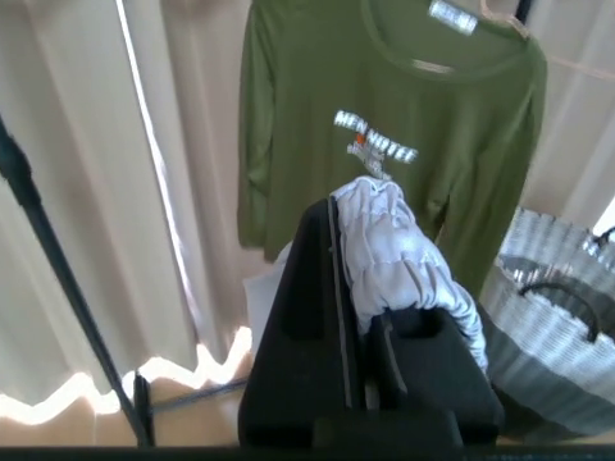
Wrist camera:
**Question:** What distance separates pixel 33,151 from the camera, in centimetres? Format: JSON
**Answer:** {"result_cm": 69.9}

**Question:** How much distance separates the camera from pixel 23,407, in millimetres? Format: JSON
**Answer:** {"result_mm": 1132}

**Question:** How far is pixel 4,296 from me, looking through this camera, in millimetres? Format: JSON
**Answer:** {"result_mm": 897}

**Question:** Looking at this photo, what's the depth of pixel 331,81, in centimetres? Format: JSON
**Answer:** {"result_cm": 64.8}

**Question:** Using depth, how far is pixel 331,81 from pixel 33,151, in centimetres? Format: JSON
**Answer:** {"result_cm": 50.8}

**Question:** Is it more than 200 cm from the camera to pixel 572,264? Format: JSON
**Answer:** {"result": false}

